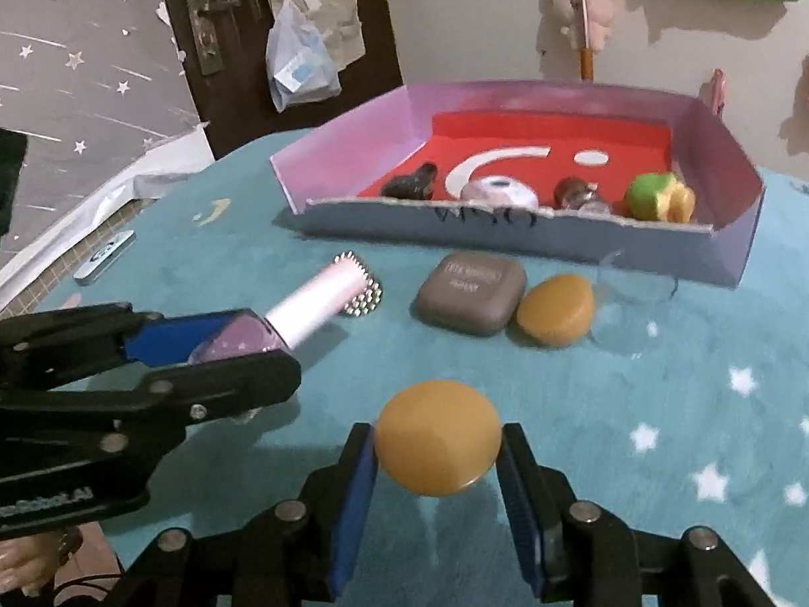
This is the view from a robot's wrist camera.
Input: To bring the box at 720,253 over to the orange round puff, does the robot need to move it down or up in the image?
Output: Down
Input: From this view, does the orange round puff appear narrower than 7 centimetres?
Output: Yes
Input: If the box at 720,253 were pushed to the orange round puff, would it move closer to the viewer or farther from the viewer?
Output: Closer
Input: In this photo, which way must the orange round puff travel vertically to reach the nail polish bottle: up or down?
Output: Up
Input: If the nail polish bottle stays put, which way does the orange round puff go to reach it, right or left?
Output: Left
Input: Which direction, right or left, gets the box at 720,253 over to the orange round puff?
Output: Left
